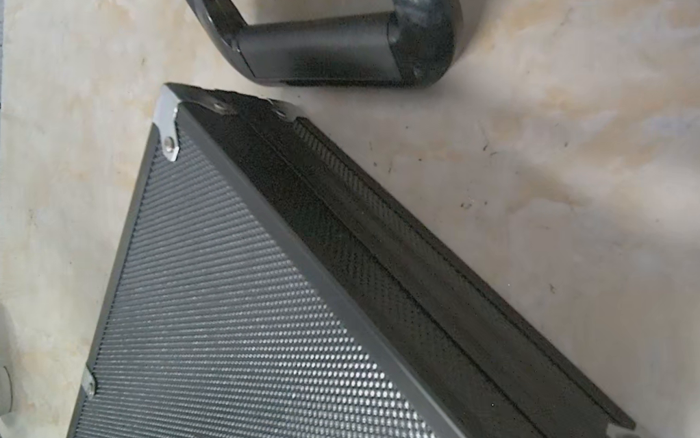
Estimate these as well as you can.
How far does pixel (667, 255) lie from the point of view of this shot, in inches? The camera is 4.8 inches from pixel (667, 255).
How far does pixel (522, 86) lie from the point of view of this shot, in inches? The camera is 5.8 inches from pixel (522, 86).
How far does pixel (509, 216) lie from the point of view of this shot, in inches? The camera is 6.1 inches from pixel (509, 216).
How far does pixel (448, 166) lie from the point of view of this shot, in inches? The camera is 6.7 inches from pixel (448, 166).
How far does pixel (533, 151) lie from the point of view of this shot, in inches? The camera is 5.8 inches from pixel (533, 151).
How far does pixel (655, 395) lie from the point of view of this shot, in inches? The camera is 5.0 inches from pixel (655, 395).
